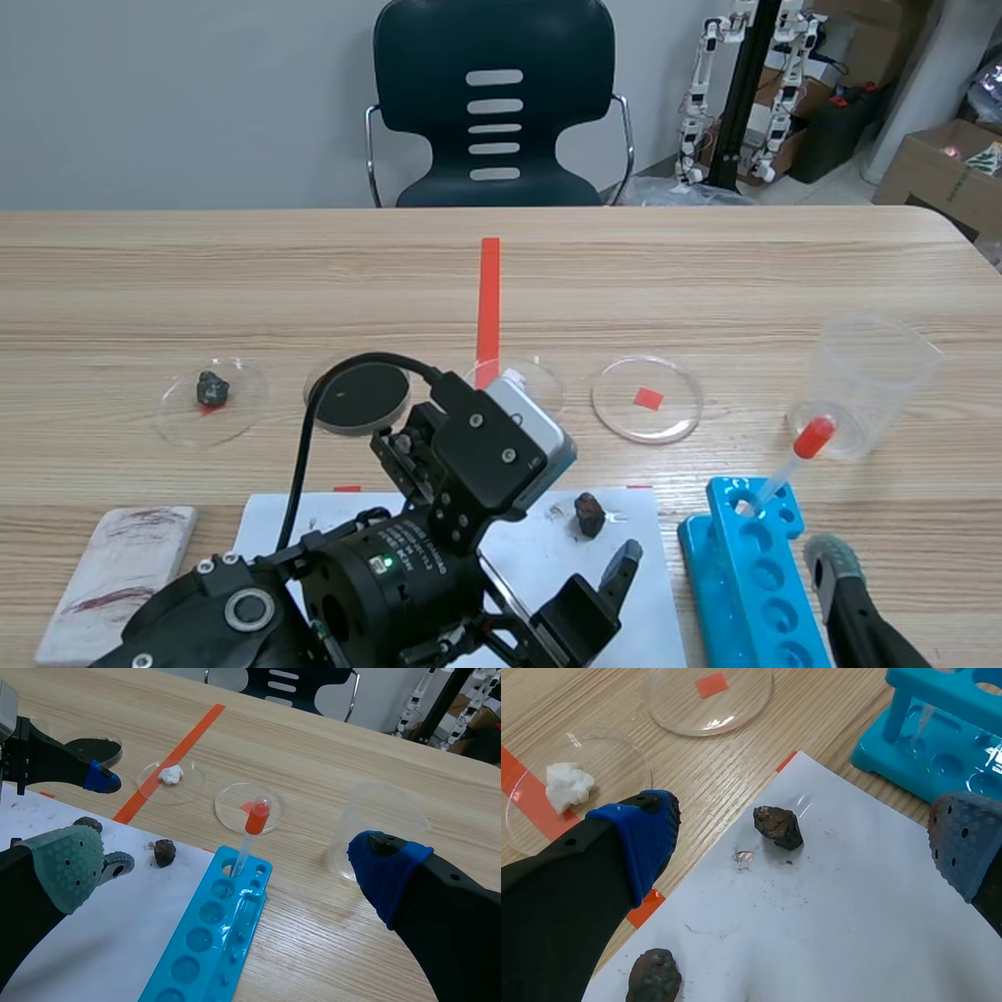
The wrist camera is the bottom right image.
Can you estimate how wide the small dark rock at pixel (778, 826) actually is? In centimeters, please. Answer in JSON.
Answer:
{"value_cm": 2.5}
What's the z-distance of the white paper sheet at pixel (871, 941) from the camera? In centimeters, please. Answer in JSON.
Answer:
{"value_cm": 17.2}
